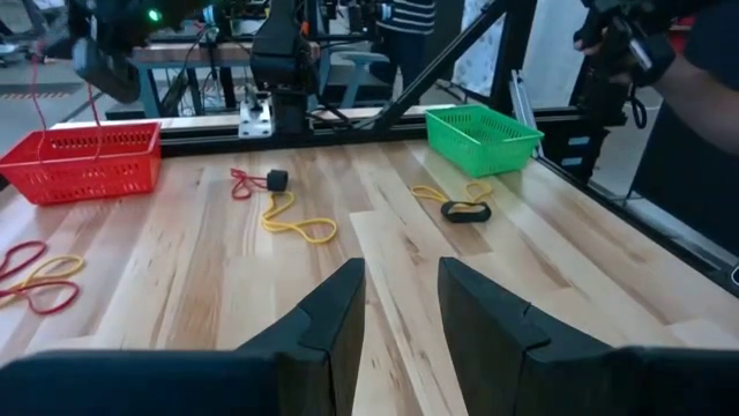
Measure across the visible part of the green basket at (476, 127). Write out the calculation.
Actual size ≈ 16.2 cm
Edge pixels: (426, 117), (524, 163)
Size in the image = √((524 - 426)² + (163 - 117)²) = 108 px
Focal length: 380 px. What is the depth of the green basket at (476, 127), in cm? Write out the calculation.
Distance = focal length × actual size / size in the image = 380 × 16.2 / 108 = 57.0 cm
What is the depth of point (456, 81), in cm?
364.5
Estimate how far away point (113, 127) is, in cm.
50.1
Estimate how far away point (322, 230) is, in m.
0.406
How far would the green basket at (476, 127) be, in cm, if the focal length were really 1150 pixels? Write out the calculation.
Distance = focal length × actual size / size in the image = 1150 × 16.2 / 108 = 172.5 cm
